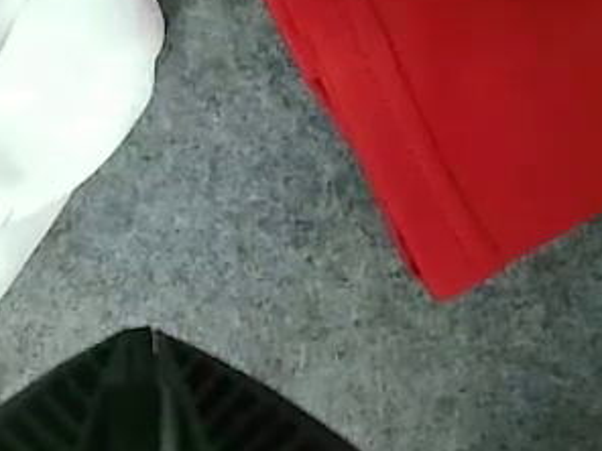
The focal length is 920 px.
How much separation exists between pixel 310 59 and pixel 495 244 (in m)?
0.061

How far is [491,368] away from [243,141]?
0.288 feet

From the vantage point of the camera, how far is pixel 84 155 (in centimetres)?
19.3

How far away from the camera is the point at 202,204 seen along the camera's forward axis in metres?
0.224

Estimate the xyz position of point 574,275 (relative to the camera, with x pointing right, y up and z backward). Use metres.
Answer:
(0.068, -0.012, -0.238)

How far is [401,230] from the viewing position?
0.221 m

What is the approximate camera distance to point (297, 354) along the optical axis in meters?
0.238

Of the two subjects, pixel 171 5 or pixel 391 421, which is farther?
pixel 391 421

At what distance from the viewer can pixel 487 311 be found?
0.239m

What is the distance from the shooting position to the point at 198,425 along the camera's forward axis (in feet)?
0.348

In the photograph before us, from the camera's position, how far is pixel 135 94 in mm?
186

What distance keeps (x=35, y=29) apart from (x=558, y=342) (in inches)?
5.92

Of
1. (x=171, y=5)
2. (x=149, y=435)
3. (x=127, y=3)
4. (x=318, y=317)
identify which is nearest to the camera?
(x=149, y=435)

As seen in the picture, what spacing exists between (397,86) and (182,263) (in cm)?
6.8

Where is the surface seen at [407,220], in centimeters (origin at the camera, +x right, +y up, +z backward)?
(2.5, 0.1, -22.0)

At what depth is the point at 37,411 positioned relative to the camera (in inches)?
4.23

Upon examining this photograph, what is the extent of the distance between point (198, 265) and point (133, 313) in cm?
2.1

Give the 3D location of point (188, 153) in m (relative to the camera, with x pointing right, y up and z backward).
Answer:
(-0.027, 0.017, -0.220)

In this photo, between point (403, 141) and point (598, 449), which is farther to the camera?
point (598, 449)

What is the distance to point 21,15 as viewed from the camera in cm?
18.4

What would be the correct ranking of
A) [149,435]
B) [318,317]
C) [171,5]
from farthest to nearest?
[318,317] > [171,5] > [149,435]

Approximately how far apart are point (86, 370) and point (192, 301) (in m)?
0.114

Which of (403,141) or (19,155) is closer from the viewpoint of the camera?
(19,155)
